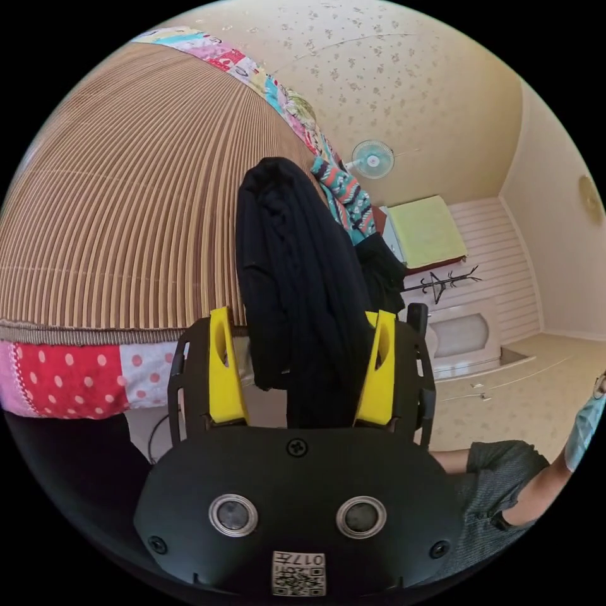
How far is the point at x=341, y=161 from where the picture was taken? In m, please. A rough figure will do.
About 1.44 metres.
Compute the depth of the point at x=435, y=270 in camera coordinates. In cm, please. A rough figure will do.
241 centimetres.
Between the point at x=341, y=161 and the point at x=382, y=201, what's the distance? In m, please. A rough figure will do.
Just about 1.31 metres.
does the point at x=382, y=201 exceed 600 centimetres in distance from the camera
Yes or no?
No
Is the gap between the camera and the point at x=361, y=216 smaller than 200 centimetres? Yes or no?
Yes
